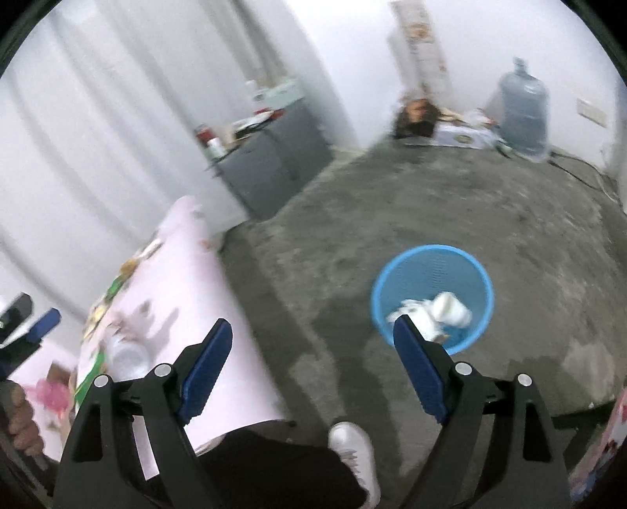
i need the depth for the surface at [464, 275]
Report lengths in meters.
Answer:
0.452
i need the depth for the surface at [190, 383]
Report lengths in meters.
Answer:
0.066
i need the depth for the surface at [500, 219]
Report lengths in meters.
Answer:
0.644
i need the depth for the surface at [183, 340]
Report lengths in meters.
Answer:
0.265
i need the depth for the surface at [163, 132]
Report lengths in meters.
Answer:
0.881
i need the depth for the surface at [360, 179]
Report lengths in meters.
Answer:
1.105
